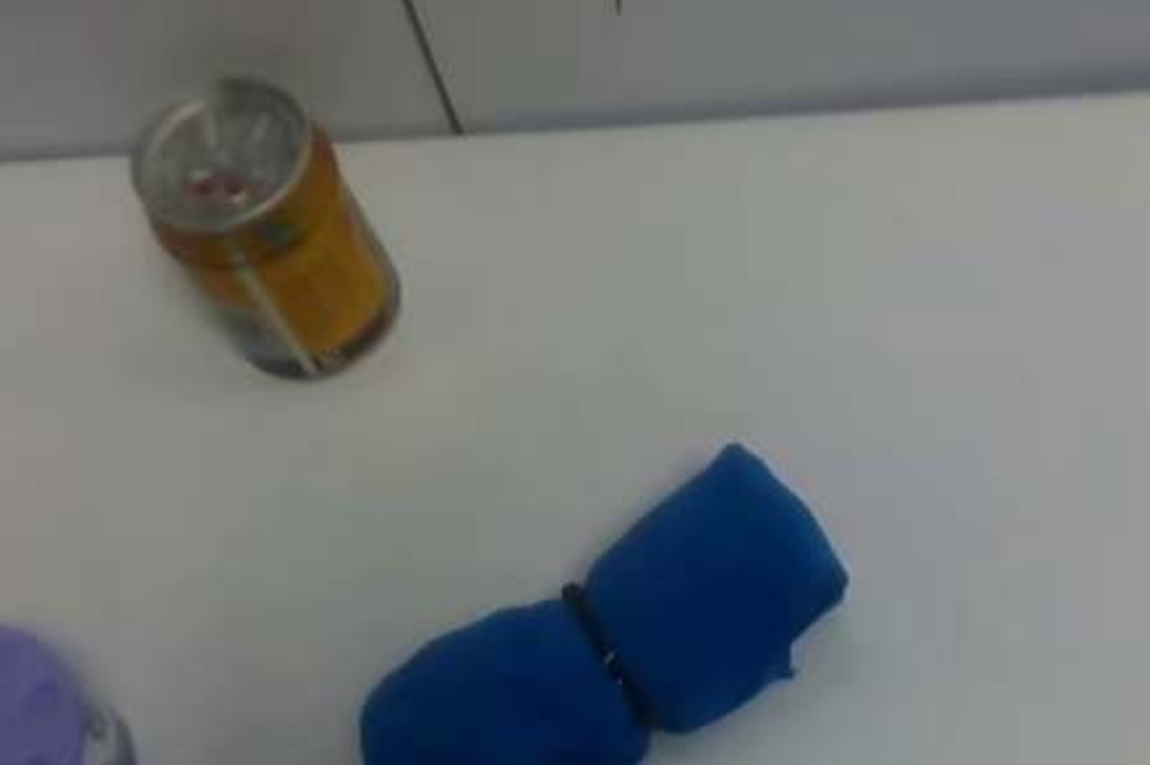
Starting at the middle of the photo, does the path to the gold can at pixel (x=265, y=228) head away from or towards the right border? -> Away from
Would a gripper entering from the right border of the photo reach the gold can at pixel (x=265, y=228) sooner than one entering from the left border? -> No
